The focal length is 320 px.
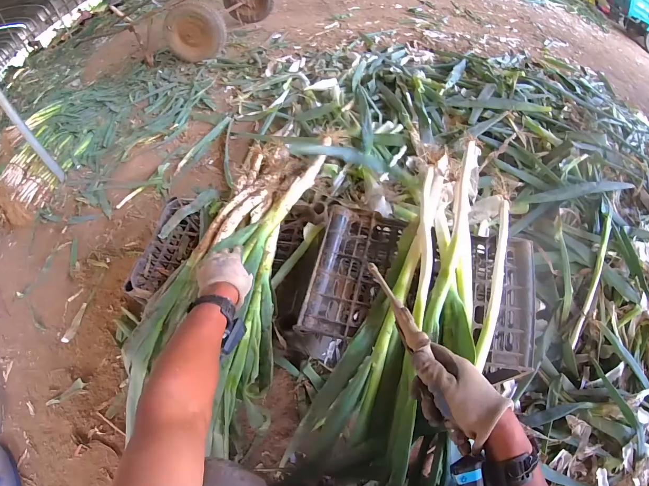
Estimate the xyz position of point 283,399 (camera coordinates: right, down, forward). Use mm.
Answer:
(-105, 415, 784)

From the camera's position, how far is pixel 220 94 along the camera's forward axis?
1595 millimetres

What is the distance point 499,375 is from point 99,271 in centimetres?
140.8

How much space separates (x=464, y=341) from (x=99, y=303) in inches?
47.17

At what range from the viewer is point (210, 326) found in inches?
16.31

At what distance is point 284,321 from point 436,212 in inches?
14.81

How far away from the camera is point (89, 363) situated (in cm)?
85.4

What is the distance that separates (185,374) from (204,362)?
4.2cm

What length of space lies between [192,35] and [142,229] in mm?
1448

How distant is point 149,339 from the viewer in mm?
576

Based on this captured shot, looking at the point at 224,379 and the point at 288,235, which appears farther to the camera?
the point at 288,235

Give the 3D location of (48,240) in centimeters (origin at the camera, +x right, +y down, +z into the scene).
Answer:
(-139.0, -2.5, 119.5)

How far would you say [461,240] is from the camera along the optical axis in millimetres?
573

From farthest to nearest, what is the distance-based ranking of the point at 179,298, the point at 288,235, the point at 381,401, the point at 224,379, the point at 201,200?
the point at 201,200 > the point at 288,235 > the point at 179,298 > the point at 224,379 > the point at 381,401

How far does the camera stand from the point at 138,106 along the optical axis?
169.4 centimetres

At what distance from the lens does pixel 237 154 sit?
4.225 ft

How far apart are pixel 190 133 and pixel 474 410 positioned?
1597 millimetres

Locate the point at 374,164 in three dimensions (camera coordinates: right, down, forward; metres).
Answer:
(0.159, -0.249, 1.002)

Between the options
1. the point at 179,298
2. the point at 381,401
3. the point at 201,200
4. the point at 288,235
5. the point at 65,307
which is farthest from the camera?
the point at 65,307

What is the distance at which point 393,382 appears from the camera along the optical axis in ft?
1.62

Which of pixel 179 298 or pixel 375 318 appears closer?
pixel 375 318

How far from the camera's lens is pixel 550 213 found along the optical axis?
792mm
